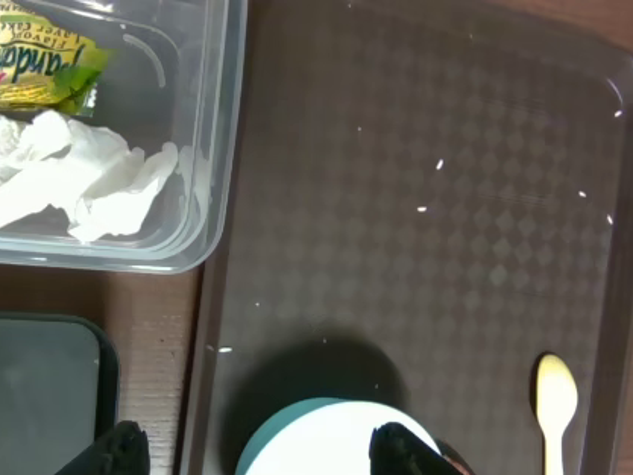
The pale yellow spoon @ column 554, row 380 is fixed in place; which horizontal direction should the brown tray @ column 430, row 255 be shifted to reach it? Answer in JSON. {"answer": "right"}
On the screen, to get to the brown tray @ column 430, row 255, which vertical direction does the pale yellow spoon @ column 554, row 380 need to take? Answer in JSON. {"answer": "up"}
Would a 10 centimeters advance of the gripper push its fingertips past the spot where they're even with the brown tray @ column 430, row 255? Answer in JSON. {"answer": false}
